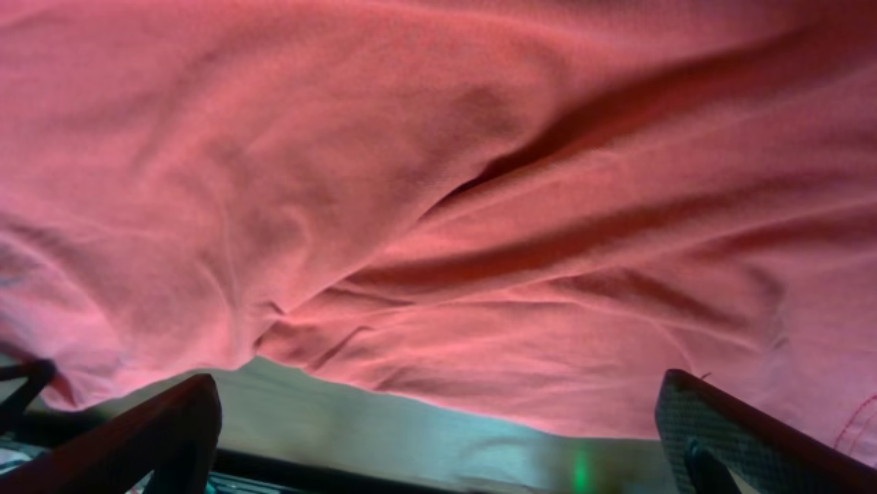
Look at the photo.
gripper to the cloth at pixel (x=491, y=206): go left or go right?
right
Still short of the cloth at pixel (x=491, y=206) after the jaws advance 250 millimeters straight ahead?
nope
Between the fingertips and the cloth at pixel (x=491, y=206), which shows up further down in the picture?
the fingertips
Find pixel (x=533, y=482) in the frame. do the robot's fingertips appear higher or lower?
higher
